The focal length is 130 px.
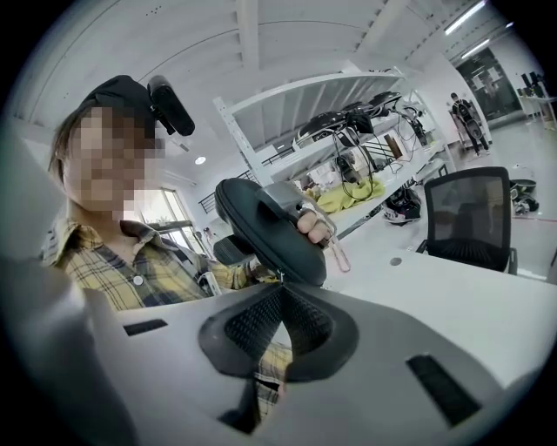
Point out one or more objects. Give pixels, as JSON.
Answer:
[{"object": "glasses case", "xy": [268, 229]}]

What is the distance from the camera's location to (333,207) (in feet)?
2.20

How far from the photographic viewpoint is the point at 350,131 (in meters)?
0.56

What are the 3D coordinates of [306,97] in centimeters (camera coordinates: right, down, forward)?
(17.2, -83.9, 71.1)

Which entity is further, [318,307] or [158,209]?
[158,209]

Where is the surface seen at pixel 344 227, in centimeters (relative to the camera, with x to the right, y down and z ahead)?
(27.0, 3.6, 53.9)

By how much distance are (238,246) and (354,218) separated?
55.5 centimetres

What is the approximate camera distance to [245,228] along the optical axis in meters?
0.12

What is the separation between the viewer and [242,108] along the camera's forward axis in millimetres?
566

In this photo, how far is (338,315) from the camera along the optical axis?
1.89 inches

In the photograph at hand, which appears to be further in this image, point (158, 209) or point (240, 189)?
point (158, 209)

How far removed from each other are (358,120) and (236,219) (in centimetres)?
78.2

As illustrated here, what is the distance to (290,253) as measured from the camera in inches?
4.74

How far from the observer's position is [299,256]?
12.3 cm

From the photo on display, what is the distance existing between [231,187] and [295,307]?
0.398 feet

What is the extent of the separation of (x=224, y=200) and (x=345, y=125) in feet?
2.46

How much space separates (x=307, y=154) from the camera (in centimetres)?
58.1

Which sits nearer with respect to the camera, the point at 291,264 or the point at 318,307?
the point at 318,307
